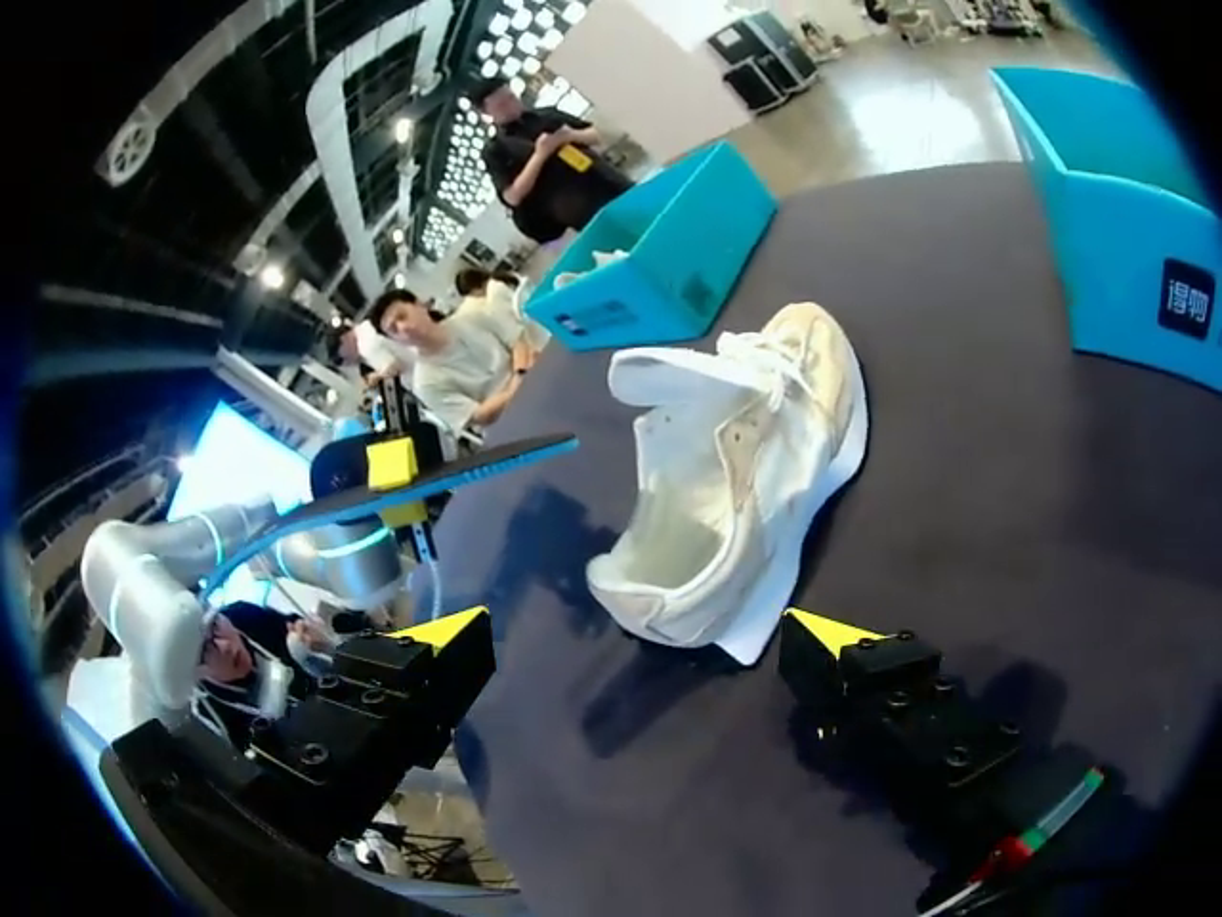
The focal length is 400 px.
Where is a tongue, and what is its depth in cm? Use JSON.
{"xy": [646, 377], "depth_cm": 22.8}
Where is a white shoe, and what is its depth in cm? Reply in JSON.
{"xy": [753, 434], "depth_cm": 21.4}
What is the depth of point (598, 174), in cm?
135.1
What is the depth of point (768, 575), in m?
0.24
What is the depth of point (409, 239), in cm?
572.3
